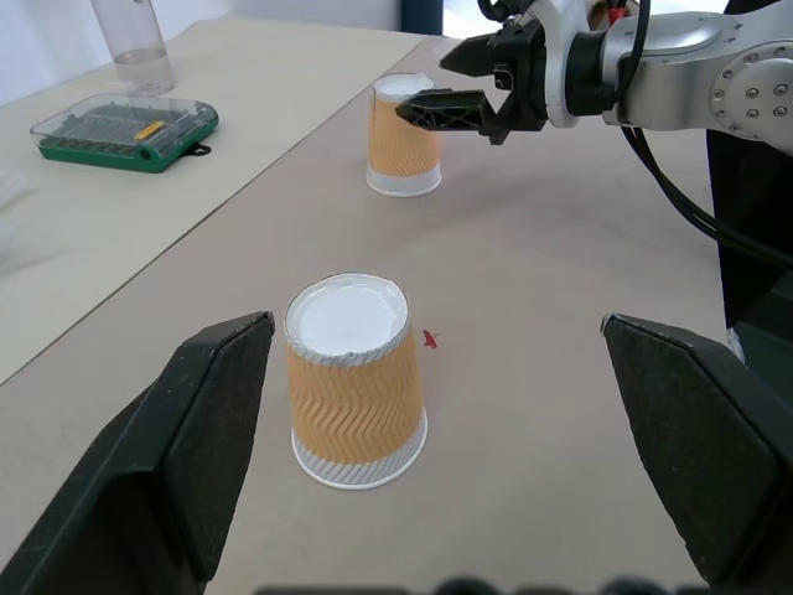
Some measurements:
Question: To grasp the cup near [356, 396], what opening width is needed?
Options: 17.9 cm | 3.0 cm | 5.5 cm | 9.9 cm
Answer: 5.5 cm

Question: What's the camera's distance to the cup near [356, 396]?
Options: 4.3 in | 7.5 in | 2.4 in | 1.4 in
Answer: 7.5 in

